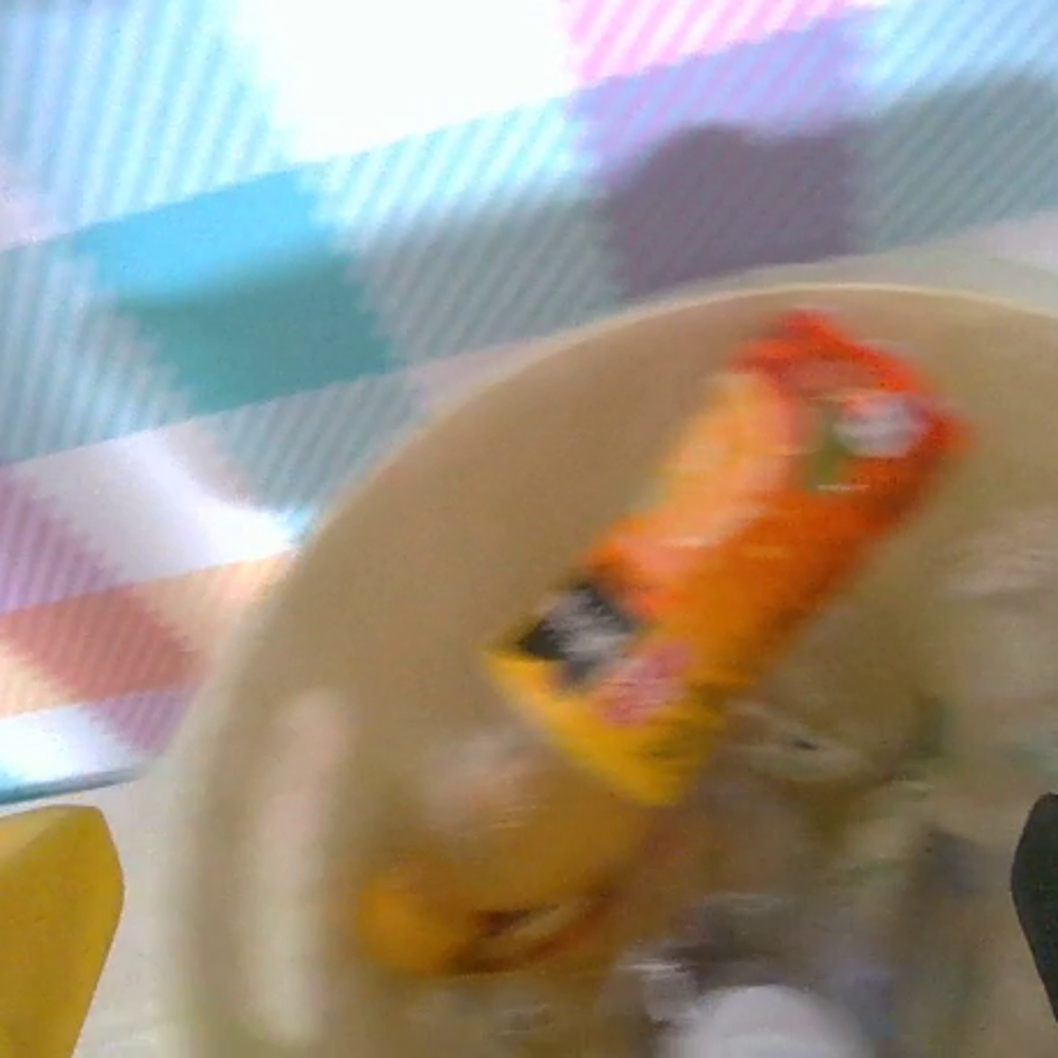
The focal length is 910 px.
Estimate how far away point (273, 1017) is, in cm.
19.3
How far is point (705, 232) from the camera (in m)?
0.316
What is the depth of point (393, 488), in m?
0.246
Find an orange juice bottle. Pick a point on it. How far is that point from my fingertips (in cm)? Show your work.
Where the fingertips would meet: pixel (567, 849), depth ≈ 9.3 cm
Orange juice bottle: pixel (818, 440), depth ≈ 21.3 cm
Forward = object depth - fingertip depth = 21.3 - 9.3 = 12.0 cm
Right of the fingertips ≈ 6.1 cm
Down from the fingertips ≈ -5.1 cm
Total distance = √(forward² + right² + down²) = √(12.0² + 6.1² + (-5.1)²) = 14.4 cm
